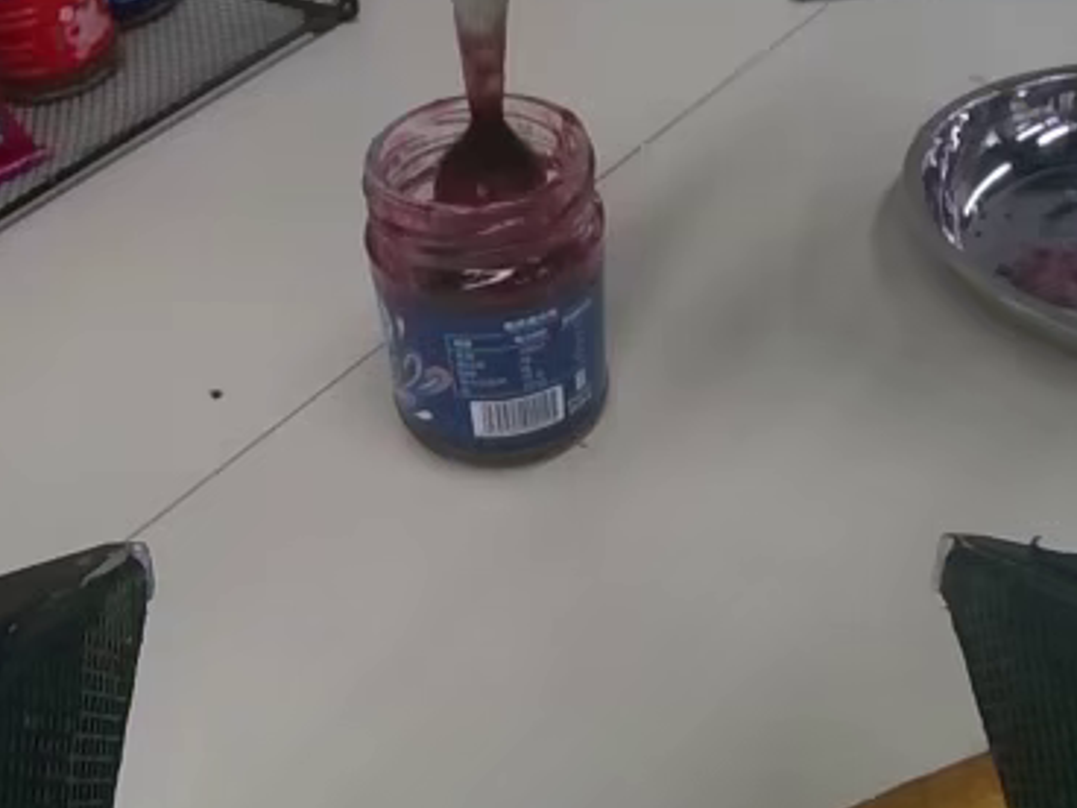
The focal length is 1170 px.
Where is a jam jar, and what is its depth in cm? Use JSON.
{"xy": [490, 294], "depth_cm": 26.2}
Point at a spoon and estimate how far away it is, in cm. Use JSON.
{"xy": [490, 165], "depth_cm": 25.7}
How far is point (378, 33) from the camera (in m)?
0.486
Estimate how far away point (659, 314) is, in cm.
34.0
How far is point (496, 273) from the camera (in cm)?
25.9
